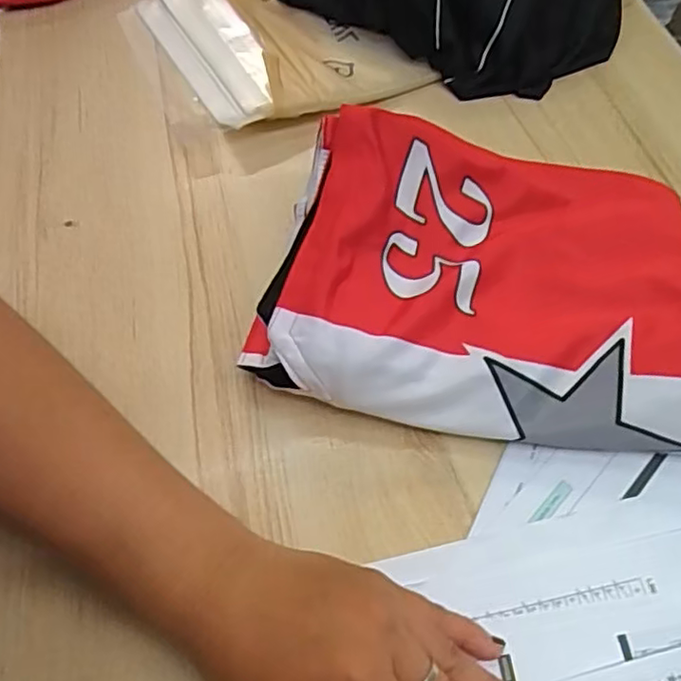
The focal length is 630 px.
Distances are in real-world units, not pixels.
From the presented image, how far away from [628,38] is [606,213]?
268 mm

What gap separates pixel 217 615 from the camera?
0.897 feet

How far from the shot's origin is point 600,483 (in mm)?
341

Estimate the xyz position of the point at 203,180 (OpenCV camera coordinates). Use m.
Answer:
(-0.100, -0.119, 0.472)

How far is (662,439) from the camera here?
0.329 metres

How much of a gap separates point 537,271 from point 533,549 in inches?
6.23

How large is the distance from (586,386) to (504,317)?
59mm

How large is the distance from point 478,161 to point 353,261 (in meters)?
0.114

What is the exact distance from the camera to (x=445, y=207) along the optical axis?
0.382 meters

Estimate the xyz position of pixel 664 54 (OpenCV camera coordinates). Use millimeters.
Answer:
(292, -258, 523)

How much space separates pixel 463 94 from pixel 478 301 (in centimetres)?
24.2

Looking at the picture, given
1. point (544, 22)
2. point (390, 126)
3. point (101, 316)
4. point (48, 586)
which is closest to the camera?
point (48, 586)

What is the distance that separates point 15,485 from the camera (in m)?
0.281

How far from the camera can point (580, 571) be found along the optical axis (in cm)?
31.8

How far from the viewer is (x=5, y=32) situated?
56.8 cm

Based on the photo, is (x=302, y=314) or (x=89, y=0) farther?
(x=89, y=0)

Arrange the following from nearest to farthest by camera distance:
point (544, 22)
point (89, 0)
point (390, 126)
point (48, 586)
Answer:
point (48, 586), point (390, 126), point (544, 22), point (89, 0)

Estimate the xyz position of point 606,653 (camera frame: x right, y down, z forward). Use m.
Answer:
(0.128, 0.150, 0.297)

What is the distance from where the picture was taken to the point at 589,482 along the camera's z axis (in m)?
0.342

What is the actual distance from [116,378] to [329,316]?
0.140 metres

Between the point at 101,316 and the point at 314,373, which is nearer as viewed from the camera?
the point at 314,373

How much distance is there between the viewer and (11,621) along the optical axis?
0.322m

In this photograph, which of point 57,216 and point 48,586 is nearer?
point 48,586
